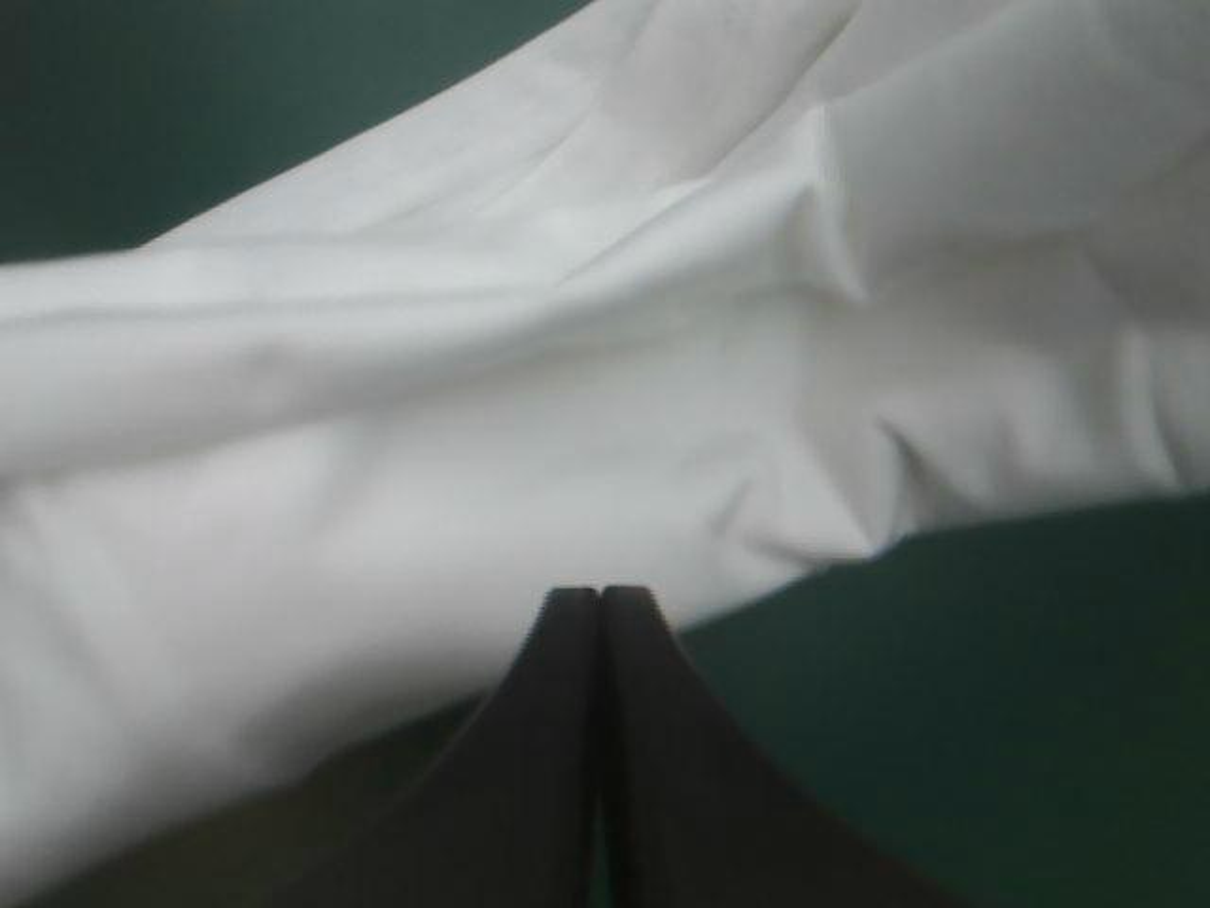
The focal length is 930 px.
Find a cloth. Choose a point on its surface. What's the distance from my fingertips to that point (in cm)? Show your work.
Where the fingertips would meet: at (609, 653), depth ≈ 12.0 cm
Cloth: at (721, 297), depth ≈ 21.7 cm
Ahead = object depth - fingertip depth = 21.7 - 12.0 = 9.7 cm
Right of the fingertips ≈ 2.7 cm
Down from the fingertips ≈ -5.7 cm
Distance = √(ahead² + right² + down²) = √(9.7² + 2.7² + (-5.7)²) = 11.6 cm
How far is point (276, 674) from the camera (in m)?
0.20
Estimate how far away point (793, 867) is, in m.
0.06
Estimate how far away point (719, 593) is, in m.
0.22
